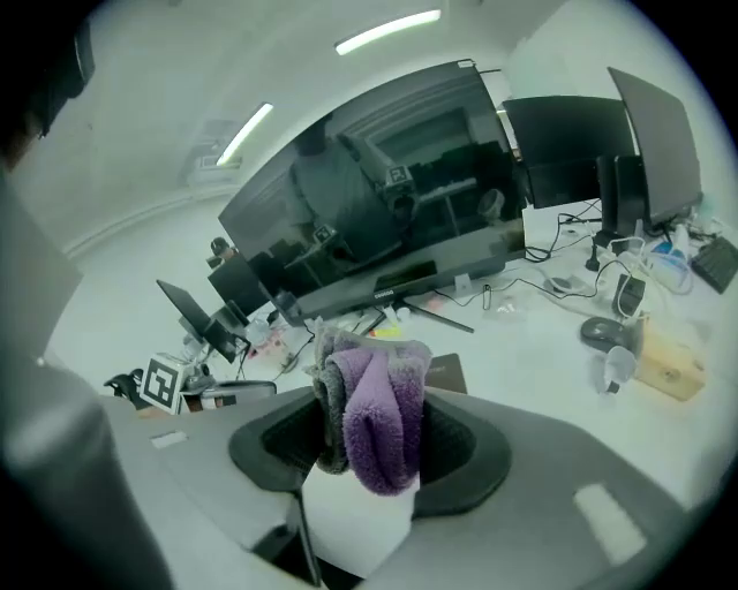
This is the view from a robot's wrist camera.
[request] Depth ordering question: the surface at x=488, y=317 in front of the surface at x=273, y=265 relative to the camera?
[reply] Yes.
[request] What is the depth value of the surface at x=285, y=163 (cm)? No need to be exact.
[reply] 27 cm.
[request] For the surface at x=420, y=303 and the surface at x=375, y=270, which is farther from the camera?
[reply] The surface at x=420, y=303.
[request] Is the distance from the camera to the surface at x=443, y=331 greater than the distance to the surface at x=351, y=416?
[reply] Yes.
